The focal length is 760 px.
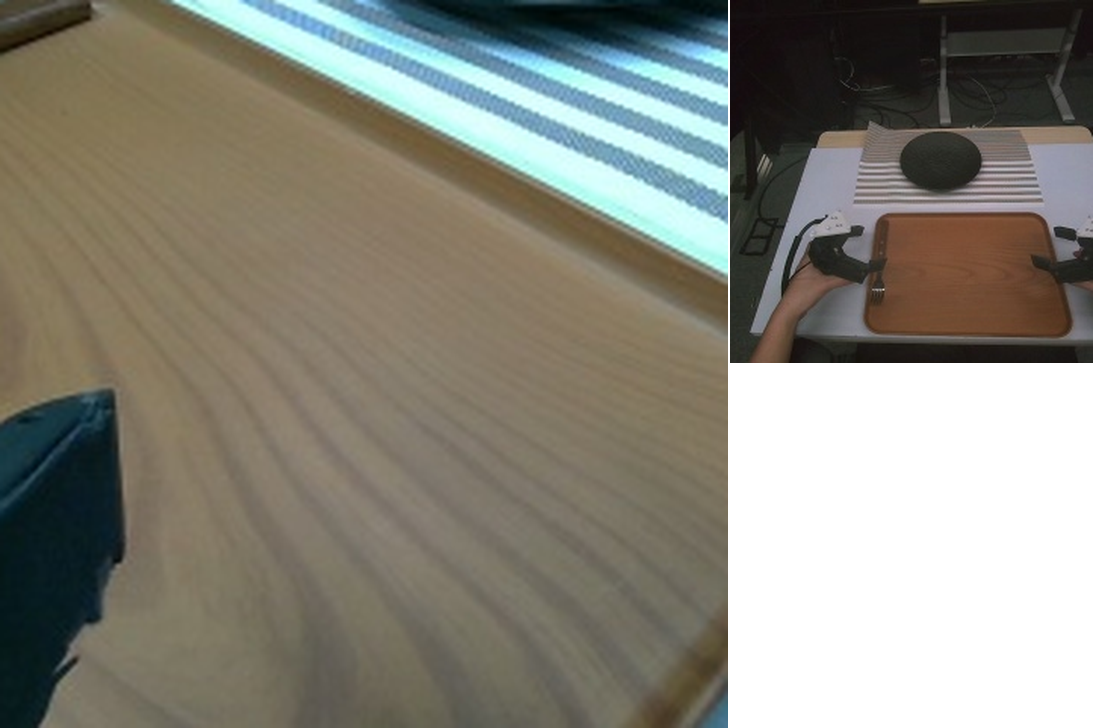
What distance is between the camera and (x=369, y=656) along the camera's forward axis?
0.14m

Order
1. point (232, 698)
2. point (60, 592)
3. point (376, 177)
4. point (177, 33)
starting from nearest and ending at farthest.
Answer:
point (60, 592), point (232, 698), point (376, 177), point (177, 33)

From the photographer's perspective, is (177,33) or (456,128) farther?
(177,33)

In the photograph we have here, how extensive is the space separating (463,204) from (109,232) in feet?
0.36

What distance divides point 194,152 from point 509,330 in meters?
0.13

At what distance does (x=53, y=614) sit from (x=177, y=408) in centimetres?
11.6

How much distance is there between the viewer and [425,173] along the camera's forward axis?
0.24 metres

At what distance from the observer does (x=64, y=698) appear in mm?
141

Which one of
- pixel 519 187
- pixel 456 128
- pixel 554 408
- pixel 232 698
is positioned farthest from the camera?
pixel 456 128

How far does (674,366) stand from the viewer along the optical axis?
0.18 metres

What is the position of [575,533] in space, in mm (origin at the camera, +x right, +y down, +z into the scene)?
(43, 35, 154)

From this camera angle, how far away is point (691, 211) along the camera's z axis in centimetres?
22.5

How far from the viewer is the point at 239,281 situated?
0.21 meters

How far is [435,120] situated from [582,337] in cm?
11.7

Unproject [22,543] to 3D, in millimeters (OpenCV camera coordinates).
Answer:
(-30, 16, 67)

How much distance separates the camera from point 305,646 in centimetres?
14.4

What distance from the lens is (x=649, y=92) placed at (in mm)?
271

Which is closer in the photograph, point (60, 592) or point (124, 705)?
point (60, 592)

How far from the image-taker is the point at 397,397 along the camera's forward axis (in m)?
0.18

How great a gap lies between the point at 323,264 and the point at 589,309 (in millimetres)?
74

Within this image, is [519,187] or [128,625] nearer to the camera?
[128,625]

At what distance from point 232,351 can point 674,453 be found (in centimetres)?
10.9

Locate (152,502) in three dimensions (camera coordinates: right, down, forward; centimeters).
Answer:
(-4.7, 3.1, 16.9)
